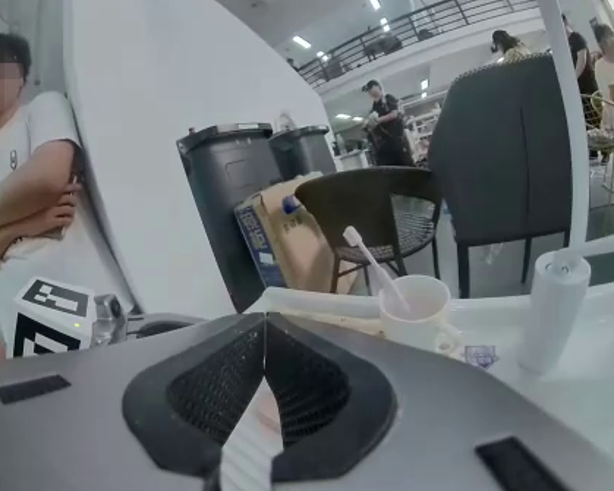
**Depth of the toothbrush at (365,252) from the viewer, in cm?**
28.8 cm

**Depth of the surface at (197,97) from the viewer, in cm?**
141.7 cm

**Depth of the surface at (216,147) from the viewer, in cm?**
84.0 cm

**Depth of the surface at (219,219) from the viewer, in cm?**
88.5 cm

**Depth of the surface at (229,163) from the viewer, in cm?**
89.5 cm

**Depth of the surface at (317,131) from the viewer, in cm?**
158.7 cm

